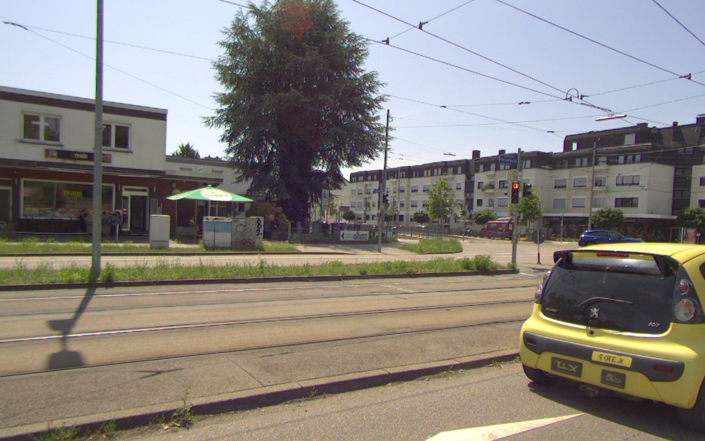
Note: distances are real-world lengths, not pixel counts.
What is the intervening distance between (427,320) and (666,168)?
72376mm

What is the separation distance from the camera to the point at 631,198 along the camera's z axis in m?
70.4

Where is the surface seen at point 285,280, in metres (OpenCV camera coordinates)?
(-1.59, 1.36, 11.34)

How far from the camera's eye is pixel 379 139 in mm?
41432

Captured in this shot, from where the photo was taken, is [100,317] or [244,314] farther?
[244,314]

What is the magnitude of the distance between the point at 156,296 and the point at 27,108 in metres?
20.1

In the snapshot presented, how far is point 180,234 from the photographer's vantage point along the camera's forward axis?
89.2 ft

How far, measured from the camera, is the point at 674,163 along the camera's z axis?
2636 inches

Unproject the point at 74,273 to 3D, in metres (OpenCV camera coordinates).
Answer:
(-5.52, 1.01, 9.35)

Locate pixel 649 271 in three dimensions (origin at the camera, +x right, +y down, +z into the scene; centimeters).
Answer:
(247, 42, 418)

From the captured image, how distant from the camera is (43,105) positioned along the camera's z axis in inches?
919

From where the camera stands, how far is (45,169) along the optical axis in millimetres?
25154

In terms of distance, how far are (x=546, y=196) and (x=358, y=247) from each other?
5727 cm

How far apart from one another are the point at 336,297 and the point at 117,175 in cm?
2250

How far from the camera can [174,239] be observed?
23649 millimetres

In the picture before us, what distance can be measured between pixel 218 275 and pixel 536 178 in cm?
7097

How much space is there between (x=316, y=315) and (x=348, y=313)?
0.53 metres

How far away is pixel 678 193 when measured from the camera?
66.6 metres

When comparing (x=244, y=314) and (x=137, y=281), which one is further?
(x=137, y=281)

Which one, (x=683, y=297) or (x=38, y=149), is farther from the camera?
(x=38, y=149)

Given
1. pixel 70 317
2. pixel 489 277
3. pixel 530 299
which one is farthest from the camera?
pixel 489 277

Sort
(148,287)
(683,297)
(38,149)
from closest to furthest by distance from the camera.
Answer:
(683,297), (148,287), (38,149)

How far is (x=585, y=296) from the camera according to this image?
4478 mm
